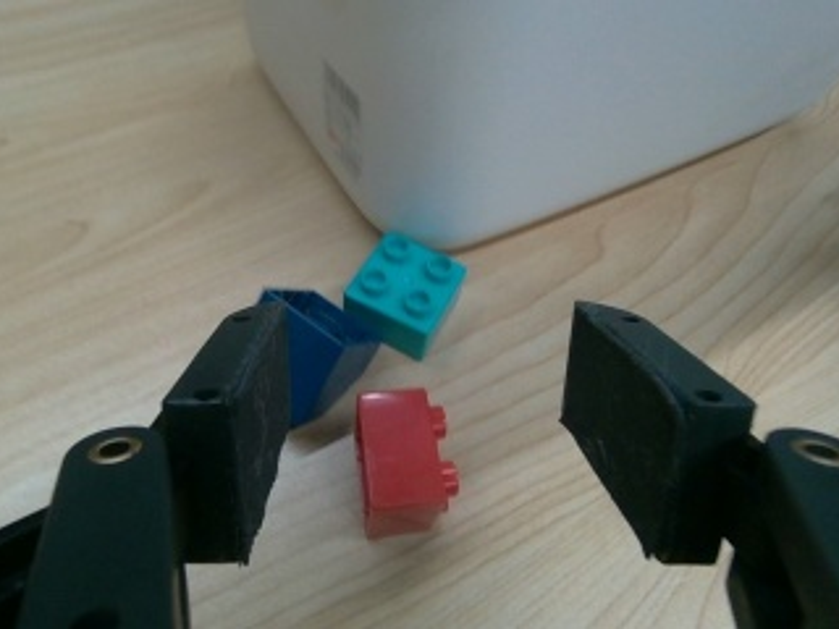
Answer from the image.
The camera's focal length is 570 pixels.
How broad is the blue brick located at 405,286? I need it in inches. Maybe 1.2 in.
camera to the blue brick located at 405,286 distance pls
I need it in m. Close to 0.190 m.
